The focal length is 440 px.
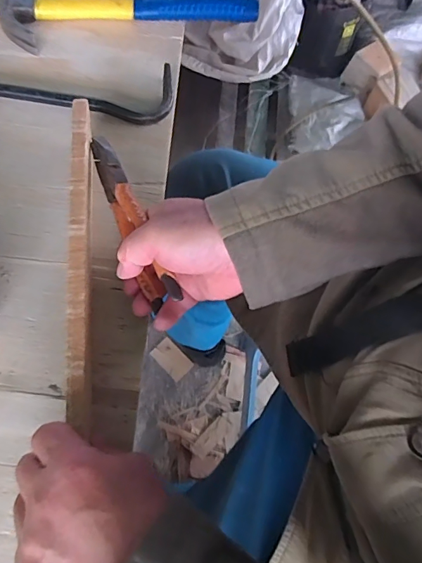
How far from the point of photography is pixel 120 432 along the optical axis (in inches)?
14.72

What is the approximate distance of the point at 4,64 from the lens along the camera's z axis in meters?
0.483

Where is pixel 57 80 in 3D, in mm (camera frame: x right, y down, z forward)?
(-185, -242, 486)

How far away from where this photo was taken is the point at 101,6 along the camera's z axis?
0.507 meters

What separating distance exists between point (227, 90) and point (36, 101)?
80.5cm

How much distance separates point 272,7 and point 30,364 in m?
0.933

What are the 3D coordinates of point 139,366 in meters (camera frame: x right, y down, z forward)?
(-0.068, 0.074, 0.399)

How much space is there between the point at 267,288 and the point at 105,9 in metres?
0.426

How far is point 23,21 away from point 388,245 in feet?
1.611

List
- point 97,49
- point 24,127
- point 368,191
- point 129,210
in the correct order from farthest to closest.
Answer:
point 97,49 → point 24,127 → point 129,210 → point 368,191

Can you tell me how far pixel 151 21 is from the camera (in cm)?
52.7

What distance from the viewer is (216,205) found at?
320mm

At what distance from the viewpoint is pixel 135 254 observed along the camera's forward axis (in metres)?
0.339

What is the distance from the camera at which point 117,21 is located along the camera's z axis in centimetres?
51.7

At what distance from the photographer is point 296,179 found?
0.312 meters

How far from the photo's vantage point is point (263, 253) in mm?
309

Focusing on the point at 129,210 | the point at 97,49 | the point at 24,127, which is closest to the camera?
the point at 129,210

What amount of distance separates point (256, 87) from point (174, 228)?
0.994 meters

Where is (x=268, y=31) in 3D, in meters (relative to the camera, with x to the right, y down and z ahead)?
(0.126, -0.578, 0.981)

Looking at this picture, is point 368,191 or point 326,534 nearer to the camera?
point 368,191

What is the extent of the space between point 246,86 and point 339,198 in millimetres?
998

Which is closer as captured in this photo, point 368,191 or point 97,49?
point 368,191
